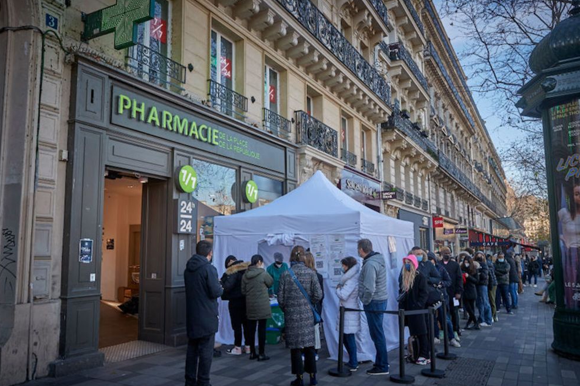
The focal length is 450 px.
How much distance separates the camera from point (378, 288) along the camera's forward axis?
6562mm

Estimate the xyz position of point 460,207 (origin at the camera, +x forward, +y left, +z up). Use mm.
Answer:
(38014, -14578, -1252)

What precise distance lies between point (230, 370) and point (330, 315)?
6.08 ft

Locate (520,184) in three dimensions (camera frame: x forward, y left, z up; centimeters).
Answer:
(2851, -1480, 57)

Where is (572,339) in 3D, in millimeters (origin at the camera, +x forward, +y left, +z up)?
(7063, -4498, -2340)

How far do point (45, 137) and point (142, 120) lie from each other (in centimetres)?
189

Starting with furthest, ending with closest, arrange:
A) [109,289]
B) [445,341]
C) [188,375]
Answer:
[109,289] → [445,341] → [188,375]

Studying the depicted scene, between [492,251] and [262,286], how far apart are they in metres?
44.5

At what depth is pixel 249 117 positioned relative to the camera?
11.4 meters

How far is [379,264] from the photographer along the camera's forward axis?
6585mm

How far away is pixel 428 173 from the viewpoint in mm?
27418

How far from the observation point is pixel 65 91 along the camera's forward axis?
271 inches

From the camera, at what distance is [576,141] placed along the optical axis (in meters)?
7.32

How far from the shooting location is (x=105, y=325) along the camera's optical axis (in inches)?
403

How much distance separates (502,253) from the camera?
41.0ft

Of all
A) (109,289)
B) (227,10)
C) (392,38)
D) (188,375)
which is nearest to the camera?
(188,375)

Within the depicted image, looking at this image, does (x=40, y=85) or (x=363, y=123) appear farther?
(x=363, y=123)

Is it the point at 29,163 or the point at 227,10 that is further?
the point at 227,10

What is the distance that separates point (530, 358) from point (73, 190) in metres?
7.70

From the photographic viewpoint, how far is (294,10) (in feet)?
41.4

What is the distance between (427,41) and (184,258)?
23.9 m

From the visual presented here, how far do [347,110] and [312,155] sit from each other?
166 inches

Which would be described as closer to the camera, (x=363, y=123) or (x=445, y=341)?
(x=445, y=341)
